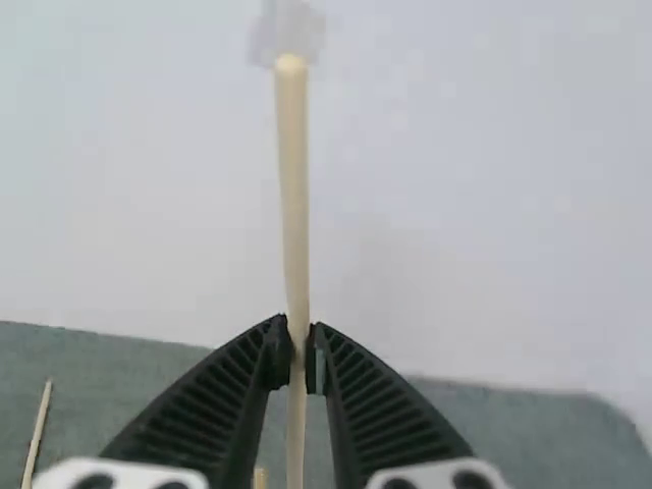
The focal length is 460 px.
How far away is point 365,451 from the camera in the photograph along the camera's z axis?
0.084m

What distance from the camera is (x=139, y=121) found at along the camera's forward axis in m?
0.454

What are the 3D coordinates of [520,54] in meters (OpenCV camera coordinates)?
(0.168, -0.173, 0.419)

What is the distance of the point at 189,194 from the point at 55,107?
148 millimetres

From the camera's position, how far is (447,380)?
1.876 feet

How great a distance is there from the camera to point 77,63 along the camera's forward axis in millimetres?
428

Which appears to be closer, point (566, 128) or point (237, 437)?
point (237, 437)

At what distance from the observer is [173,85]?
1.430ft

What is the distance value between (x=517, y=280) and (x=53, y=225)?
21.32 inches

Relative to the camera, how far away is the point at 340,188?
489mm

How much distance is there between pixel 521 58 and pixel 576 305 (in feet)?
1.024

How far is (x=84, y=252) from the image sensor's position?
53.9cm

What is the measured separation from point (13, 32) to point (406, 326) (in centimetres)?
51.8

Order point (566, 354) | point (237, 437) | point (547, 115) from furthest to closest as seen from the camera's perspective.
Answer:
point (566, 354) → point (547, 115) → point (237, 437)

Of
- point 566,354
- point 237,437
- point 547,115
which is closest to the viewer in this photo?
point 237,437

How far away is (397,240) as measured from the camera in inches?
20.72

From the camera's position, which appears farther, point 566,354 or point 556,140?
point 566,354

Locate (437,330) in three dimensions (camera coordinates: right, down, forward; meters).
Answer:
(0.133, 0.110, 0.594)

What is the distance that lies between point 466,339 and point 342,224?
0.776ft

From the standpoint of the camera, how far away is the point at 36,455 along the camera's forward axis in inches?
16.83

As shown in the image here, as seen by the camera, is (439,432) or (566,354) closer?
(439,432)

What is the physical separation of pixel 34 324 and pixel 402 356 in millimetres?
460

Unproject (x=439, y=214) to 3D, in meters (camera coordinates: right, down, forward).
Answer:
(0.116, -0.034, 0.507)
